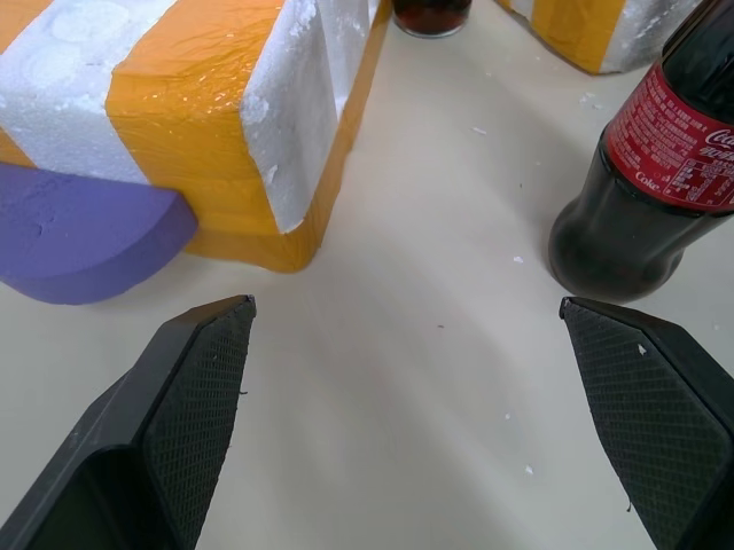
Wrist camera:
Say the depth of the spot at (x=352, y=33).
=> 24.2 centimeters
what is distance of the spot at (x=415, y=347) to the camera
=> 20.5 centimeters
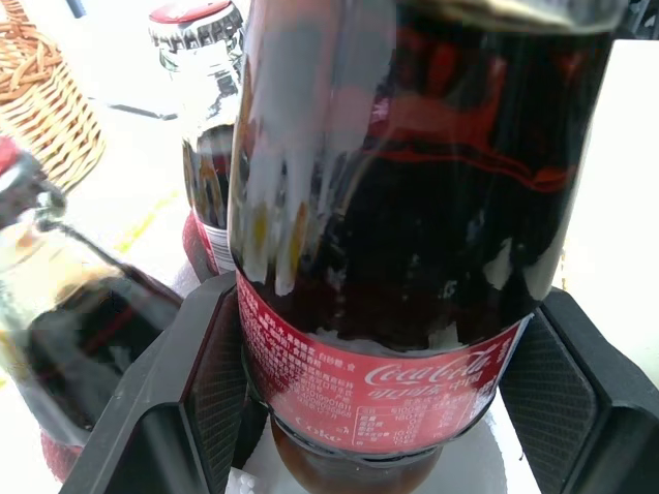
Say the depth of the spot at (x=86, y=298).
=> 9.1 centimeters
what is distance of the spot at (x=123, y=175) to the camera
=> 38.6 centimeters
